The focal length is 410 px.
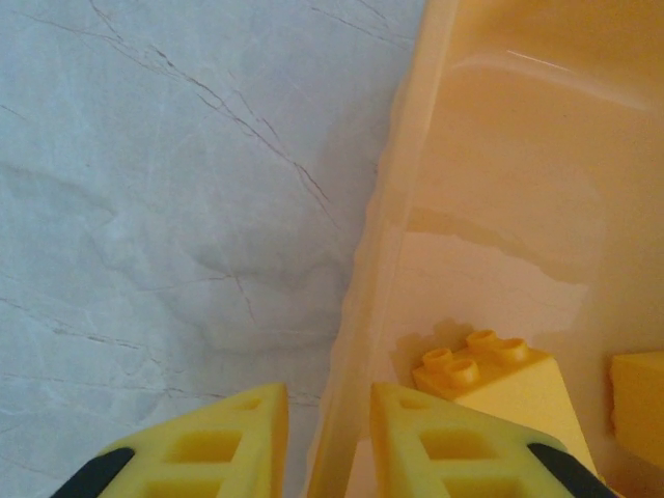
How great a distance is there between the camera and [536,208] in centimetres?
14.5

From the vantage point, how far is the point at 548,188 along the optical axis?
0.480 feet

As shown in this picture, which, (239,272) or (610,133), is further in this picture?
(610,133)

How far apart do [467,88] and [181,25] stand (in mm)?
97

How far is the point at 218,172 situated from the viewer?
0.130 meters

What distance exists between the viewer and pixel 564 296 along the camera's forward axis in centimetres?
14.4

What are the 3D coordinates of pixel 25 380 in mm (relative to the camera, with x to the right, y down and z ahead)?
(-88, 38, 118)

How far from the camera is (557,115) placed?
0.147 m

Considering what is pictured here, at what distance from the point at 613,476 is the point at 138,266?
0.180 meters

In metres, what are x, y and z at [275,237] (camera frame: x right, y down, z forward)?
(-0.016, -0.004, 0.132)

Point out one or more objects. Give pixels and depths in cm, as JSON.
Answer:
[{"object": "yellow lego", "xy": [508, 384], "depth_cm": 10.6}]

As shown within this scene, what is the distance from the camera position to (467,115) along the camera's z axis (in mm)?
140

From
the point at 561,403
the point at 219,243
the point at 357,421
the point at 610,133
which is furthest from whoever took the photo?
the point at 610,133

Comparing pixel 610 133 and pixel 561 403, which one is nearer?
pixel 561 403

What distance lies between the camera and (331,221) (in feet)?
0.445

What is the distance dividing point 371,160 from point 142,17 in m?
0.086

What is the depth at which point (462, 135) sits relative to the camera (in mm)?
140

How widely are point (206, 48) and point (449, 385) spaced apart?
12.6 cm
